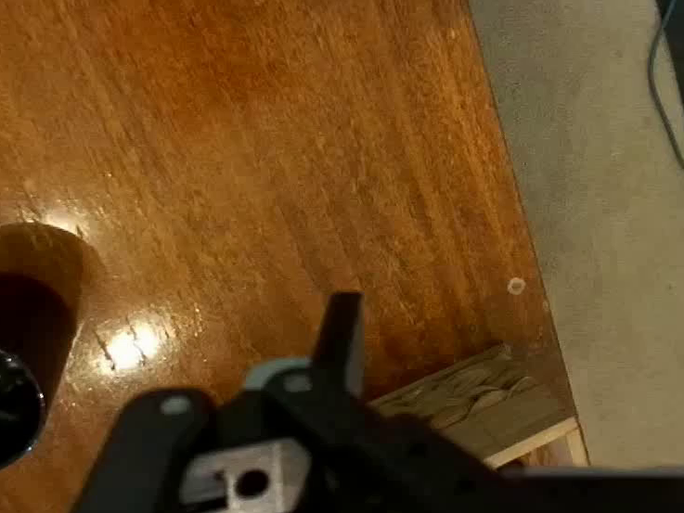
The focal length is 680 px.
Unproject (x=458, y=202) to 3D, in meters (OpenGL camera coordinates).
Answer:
(0.086, 0.040, -0.496)

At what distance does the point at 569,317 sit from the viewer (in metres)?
1.547

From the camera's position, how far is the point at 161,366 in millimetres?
494

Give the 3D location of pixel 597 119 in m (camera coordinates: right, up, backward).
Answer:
(0.541, 0.292, -1.393)

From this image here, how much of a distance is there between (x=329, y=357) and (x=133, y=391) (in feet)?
1.320

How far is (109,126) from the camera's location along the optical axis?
0.434m

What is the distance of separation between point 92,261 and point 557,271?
122.3 centimetres

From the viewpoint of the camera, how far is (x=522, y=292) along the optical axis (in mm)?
533

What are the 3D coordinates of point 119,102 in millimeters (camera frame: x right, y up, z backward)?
(-134, 94, -431)

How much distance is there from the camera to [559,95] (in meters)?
1.359

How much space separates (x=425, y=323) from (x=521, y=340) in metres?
0.087

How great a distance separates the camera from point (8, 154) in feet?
1.409

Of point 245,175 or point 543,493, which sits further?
point 245,175

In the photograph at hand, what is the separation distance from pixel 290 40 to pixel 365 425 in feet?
1.233

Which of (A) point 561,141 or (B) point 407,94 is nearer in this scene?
(B) point 407,94

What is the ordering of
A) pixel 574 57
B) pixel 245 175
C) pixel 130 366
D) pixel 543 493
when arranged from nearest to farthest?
pixel 543 493
pixel 245 175
pixel 130 366
pixel 574 57

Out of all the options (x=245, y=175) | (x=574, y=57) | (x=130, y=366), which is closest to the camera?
(x=245, y=175)

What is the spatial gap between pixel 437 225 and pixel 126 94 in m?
0.225

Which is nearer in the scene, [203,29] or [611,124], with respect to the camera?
[203,29]

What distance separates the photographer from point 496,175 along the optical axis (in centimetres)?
49.4

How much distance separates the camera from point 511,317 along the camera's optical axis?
1.766 ft

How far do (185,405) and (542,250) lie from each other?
1.441 m

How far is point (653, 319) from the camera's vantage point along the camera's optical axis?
159.9 centimetres
